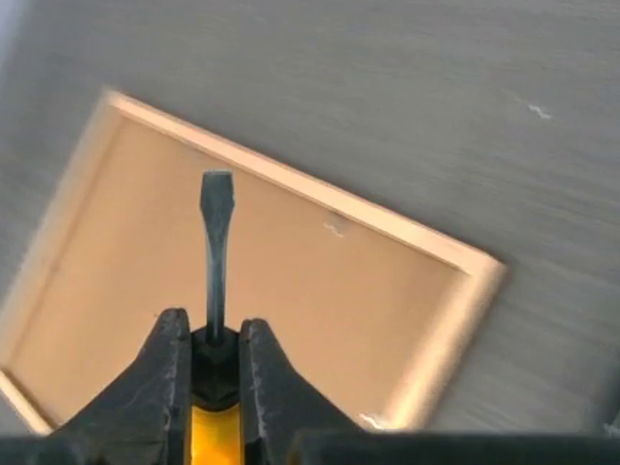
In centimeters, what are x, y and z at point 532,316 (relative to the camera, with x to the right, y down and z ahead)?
(13.7, 5.3, 40.8)

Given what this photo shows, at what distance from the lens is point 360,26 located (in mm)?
540

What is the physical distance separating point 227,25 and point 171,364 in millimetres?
576

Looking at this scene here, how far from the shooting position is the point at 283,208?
1.727ft

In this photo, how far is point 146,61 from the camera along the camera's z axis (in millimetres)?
689

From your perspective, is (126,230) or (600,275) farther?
(126,230)

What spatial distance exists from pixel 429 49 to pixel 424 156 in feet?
0.28

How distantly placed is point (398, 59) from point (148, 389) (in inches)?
18.01

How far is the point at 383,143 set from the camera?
0.50 metres

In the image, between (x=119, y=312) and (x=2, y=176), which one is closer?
(x=119, y=312)

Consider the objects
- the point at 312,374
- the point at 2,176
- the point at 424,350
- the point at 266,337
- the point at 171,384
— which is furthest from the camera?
the point at 2,176

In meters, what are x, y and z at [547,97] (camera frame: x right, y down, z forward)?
(0.156, -0.090, 0.440)

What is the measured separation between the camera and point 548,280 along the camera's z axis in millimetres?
410

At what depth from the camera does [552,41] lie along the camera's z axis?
0.45 metres

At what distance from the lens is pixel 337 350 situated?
46.9 centimetres

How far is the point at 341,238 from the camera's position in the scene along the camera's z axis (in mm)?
489

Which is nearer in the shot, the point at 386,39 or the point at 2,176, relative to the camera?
the point at 386,39

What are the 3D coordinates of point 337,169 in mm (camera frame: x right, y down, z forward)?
(20, -51, 514)

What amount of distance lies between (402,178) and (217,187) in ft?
1.22

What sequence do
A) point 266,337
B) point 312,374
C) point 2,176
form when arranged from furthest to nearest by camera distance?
point 2,176 → point 312,374 → point 266,337

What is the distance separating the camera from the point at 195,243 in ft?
1.88

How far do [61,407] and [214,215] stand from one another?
1.897 feet

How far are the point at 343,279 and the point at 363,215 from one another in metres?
0.05
